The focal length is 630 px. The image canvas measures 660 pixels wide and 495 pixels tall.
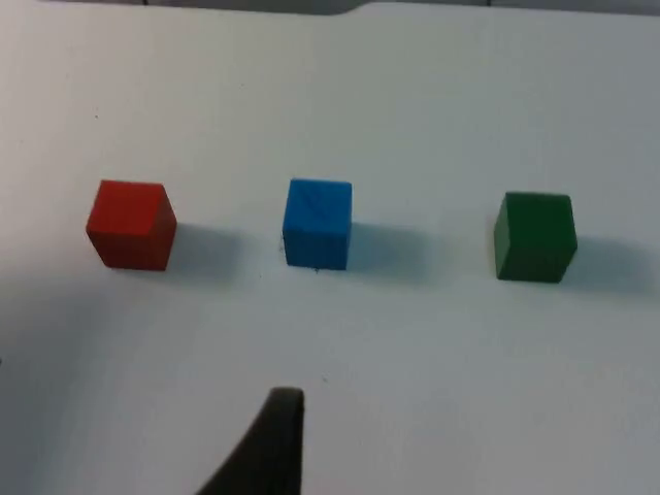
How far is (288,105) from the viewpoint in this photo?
0.615m

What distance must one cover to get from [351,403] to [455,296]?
12.1 cm

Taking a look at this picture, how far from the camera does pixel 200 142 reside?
0.590 metres

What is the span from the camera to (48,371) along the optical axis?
46.9 cm

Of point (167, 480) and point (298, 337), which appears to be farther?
point (298, 337)

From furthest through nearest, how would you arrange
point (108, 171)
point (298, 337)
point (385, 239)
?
point (108, 171) → point (385, 239) → point (298, 337)

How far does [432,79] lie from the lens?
2.068 ft

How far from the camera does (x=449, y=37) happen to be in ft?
2.177

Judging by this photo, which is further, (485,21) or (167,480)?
(485,21)

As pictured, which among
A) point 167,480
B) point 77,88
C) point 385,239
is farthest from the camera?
point 77,88

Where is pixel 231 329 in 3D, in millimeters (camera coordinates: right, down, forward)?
(-75, 49, 484)

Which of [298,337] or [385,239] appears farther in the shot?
[385,239]

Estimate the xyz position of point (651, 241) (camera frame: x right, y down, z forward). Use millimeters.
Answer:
(264, -19, 519)

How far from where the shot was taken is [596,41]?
2.147 ft

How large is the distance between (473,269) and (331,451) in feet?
0.610

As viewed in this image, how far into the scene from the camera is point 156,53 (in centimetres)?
66.0

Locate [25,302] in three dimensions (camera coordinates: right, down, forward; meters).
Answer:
(-0.240, 0.029, 0.501)

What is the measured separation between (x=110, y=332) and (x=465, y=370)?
270mm

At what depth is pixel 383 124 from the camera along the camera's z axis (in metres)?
0.598

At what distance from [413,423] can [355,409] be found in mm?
41

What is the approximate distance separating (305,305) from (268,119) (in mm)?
210

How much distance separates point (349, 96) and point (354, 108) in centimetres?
1.8

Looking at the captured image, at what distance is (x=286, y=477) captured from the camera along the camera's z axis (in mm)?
85
